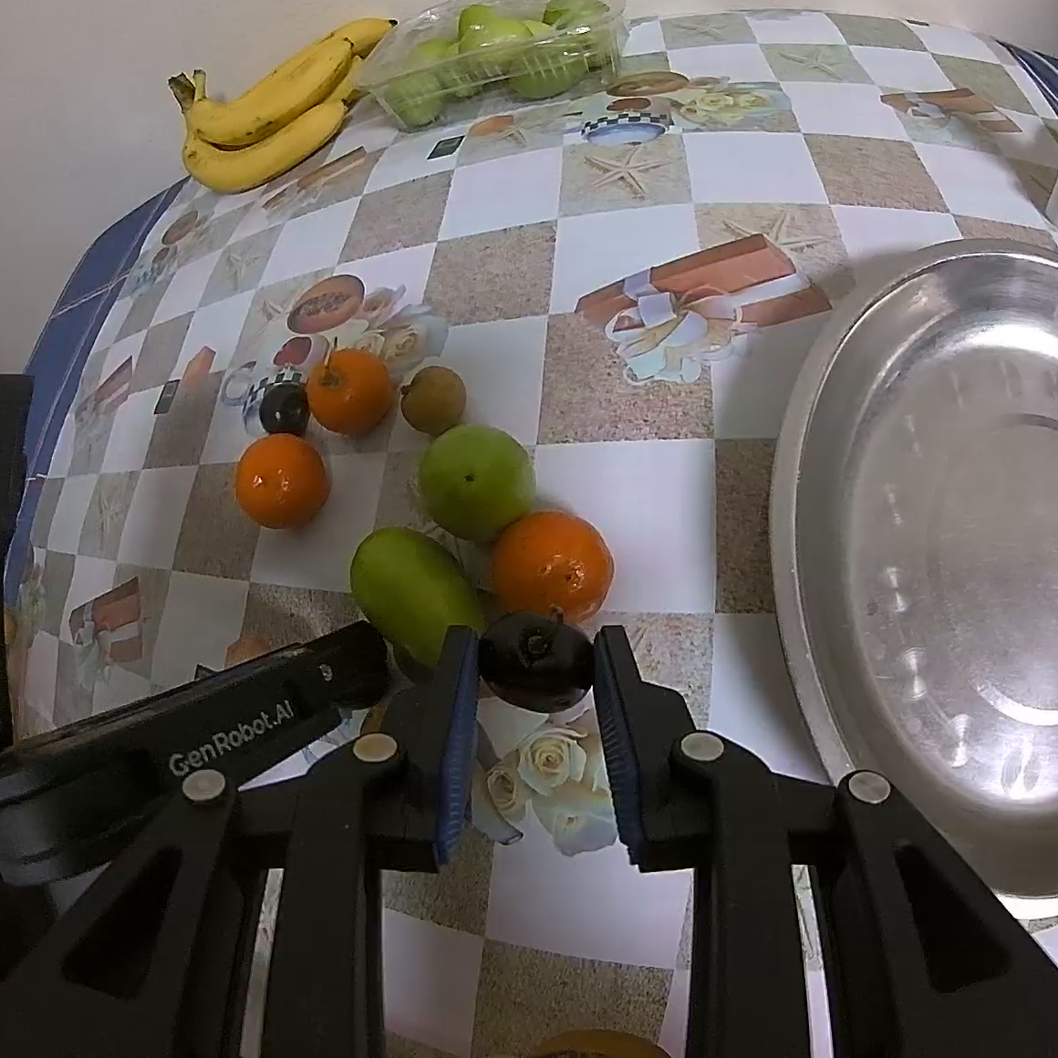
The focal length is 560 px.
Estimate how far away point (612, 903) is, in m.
0.147
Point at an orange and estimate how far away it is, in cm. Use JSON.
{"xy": [549, 562], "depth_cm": 16.5}
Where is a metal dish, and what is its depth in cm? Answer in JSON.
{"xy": [969, 636], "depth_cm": 13.9}
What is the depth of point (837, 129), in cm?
22.3
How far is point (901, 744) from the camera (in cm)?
13.6
